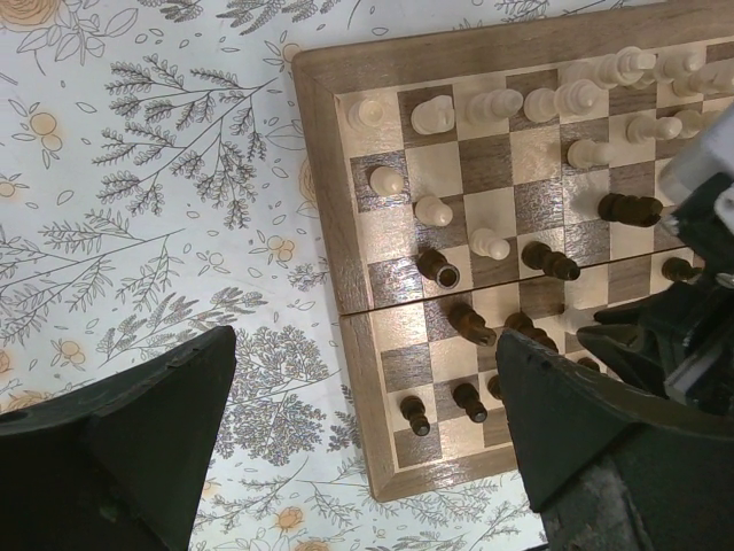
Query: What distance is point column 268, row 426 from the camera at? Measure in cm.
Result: 31
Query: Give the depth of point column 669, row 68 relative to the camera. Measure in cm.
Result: 26
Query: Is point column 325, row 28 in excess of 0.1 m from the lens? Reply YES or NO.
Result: YES
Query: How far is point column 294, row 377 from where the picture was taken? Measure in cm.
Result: 30
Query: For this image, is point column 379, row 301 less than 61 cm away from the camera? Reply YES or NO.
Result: YES
